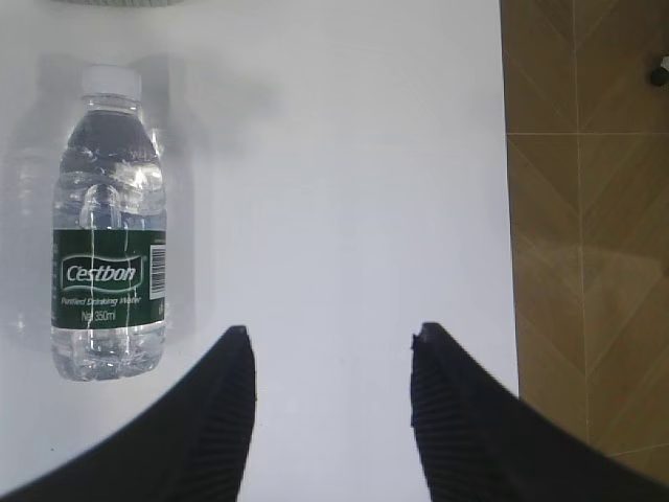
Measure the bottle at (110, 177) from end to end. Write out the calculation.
Actual span ≈ 17.7 cm
Edge pixels: (107, 378), (112, 66)
Span in the image = √((112 − 107)² + (378 − 66)²) = 312 px
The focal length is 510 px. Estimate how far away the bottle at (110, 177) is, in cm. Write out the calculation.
Depth = focal length × actual span / span in the image = 510 × 17.7 / 312 = 28.9 cm
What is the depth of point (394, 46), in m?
0.385
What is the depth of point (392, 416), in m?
0.383
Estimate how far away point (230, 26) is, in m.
0.355
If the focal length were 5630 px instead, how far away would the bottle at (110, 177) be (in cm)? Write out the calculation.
Depth = focal length × actual span / span in the image = 5630 × 17.7 / 312 = 319.4 cm
